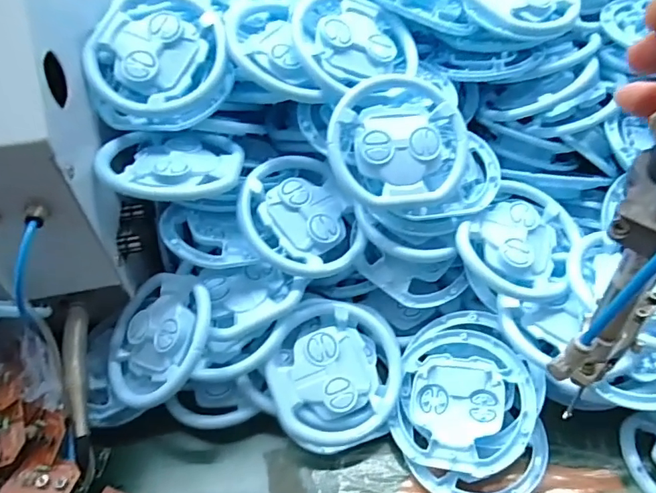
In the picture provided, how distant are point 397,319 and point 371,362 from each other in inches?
2.14

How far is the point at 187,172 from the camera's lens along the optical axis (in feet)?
1.151

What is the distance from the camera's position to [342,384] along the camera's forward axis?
1.139ft

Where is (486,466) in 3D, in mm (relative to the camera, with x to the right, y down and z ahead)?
(108, 150, 311)

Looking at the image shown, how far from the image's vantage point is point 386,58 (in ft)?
1.273

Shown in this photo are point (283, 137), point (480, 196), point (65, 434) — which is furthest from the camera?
point (283, 137)

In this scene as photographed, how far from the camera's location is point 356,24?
39.2 centimetres

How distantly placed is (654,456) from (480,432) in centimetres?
13.2

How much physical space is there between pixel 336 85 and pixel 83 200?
0.636ft

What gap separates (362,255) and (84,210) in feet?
0.659

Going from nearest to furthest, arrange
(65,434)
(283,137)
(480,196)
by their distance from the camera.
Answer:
(65,434), (480,196), (283,137)

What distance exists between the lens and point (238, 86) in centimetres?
39.5

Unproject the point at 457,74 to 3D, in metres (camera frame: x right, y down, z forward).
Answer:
(0.112, -0.147, 0.412)

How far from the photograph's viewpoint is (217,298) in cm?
36.2

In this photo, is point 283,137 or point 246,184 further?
point 283,137

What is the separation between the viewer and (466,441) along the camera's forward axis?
12.74 inches

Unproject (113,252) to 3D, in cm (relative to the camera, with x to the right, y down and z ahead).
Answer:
(-15.5, 0.5, 35.6)

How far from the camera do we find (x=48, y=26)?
32.7 cm

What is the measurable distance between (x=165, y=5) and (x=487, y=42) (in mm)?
266

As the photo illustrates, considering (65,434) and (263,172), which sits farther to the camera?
(263,172)

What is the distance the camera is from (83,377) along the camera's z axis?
340mm

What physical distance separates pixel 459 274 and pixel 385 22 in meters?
0.222

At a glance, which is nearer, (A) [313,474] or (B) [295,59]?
(A) [313,474]
